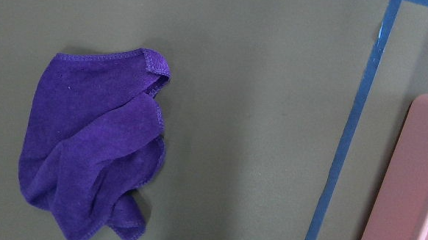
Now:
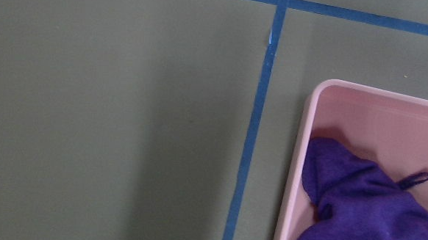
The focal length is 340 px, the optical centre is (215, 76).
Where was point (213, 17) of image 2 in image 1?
[317, 5]
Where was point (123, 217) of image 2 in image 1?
[206, 204]
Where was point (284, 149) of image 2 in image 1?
[383, 150]
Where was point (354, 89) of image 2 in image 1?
out of view
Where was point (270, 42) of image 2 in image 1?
[379, 37]
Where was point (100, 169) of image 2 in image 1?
[184, 155]
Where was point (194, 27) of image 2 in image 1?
[295, 14]
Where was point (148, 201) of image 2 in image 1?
[233, 190]
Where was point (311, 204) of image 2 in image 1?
hidden
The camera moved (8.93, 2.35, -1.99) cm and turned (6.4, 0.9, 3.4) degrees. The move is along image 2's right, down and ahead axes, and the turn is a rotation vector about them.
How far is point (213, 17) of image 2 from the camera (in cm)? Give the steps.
In image 1: (317, 5)
Lens distortion: small
Corrected for the turn = (317, 5) rotated by (-6.4, -0.9, -3.4) degrees = (306, 38)
Shift in x = 306 - 213 = 93 px
Pixels from centre = 306 - 215 = 91 px
Depth = (focal length * move right - pixels from centre * move ahead) / shift = (340 * 8.93 - 91 * (-1.99)) / 93 = (3036.2 - (-181.09)) / 93 = 3217.29 / 93 = 34.6 cm
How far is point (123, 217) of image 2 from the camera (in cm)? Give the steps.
In image 1: (206, 204)
Lens distortion: small
Corrected for the turn = (206, 204) rotated by (-6.4, -0.9, -3.4) degrees = (209, 250)
Shift in x = 209 - 123 = 86 px
Pixels from centre = 209 - 215 = -6 px
Depth = (focal length * move right - pixels from centre * move ahead) / shift = (340 * 8.93 - (-6) * (-1.99)) / 86 = (3036.2 - 11.94) / 86 = 3024.26 / 86 = 35.2 cm
